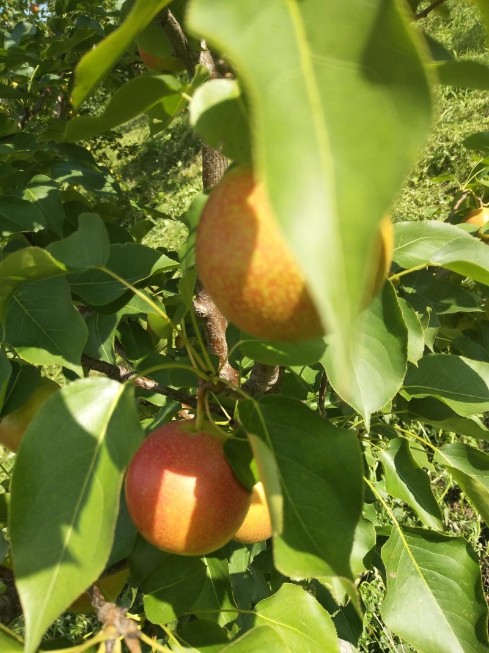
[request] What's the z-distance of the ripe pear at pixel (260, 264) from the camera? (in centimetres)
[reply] 24.1 centimetres.
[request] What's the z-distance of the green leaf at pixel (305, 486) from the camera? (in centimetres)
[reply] 29.7 centimetres.
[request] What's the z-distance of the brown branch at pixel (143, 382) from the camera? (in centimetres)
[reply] 40.8 centimetres.
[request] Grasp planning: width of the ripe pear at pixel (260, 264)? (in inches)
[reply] 2.5 inches.
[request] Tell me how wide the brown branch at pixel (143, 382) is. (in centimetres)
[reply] 0.7 centimetres.
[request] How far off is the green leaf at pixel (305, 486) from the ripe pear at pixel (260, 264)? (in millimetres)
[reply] 104 millimetres.
